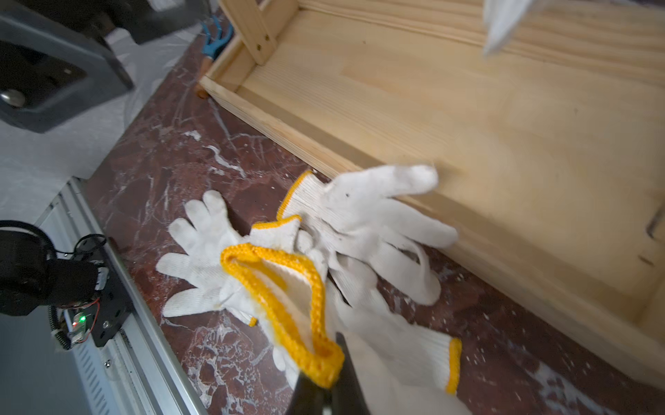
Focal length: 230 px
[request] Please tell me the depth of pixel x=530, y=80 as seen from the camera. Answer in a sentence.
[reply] Along the camera's viewing axis, pixel x=530, y=80 is 24.6cm out.
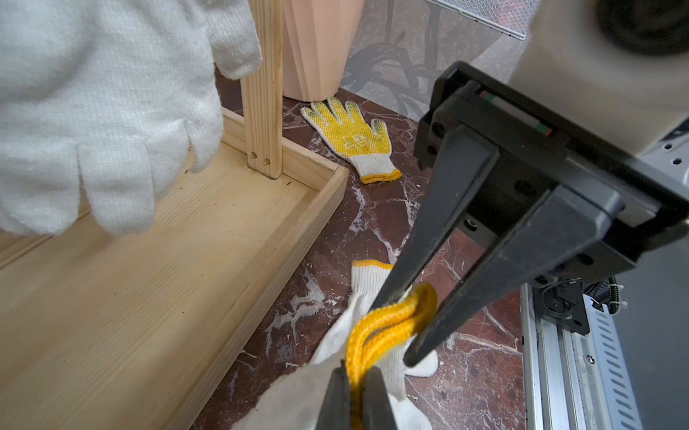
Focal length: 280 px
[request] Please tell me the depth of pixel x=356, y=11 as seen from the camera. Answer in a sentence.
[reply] Along the camera's viewing axis, pixel x=356, y=11 is 47.2cm out.
